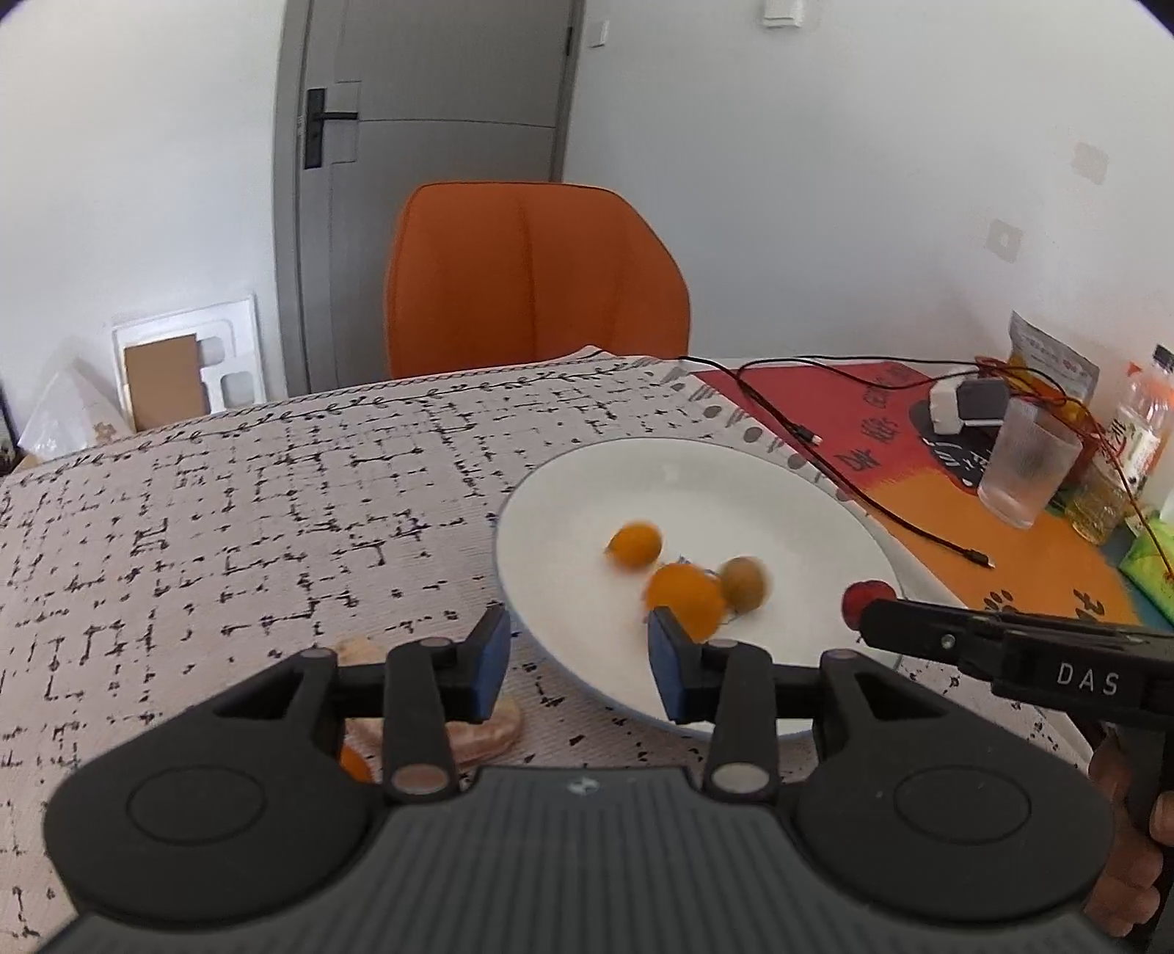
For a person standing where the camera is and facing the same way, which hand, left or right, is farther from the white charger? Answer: left
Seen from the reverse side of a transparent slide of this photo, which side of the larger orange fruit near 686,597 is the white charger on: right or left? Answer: left
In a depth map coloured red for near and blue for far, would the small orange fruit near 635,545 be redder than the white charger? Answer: yes
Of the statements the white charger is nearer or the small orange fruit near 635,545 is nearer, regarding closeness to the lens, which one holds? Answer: the small orange fruit is nearer
